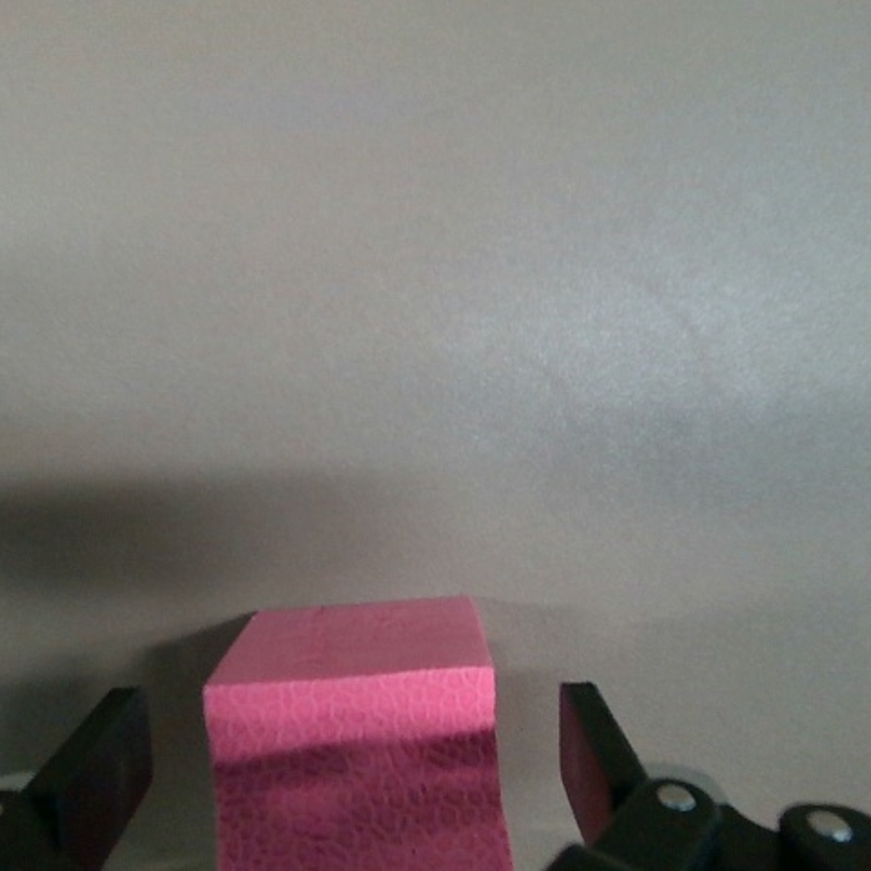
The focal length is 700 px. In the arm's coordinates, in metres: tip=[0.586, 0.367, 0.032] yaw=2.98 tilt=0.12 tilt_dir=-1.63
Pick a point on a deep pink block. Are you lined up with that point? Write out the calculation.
Deep pink block: pixel (356, 735)
Spot straight below the gripper: (357, 693)
Error right in the picture ≈ 0.002 m
Error up in the picture ≈ 0.001 m
Picture right, in the arm's axes = (cos(yaw), sin(yaw)) = (cos(2.98), sin(2.98)) = (-0.987, 0.161)
Picture up, in the arm's axes = (-sin(yaw), cos(yaw)) = (-0.161, -0.987)
Move = error right × picture right + error up × picture up = 0.002 × (-0.987, 0.161) + 0.001 × (-0.161, -0.987) = (-0.002, -0.001) m
Target = tip + move = (0.586, 0.367) + (-0.002, -0.001) = (0.584, 0.366) m
Length of the move = √((-0.002)² + (-0.001)²) = 0.002 m
Lined up (within 0.02 m)? 0.002 < 0.02, so yes
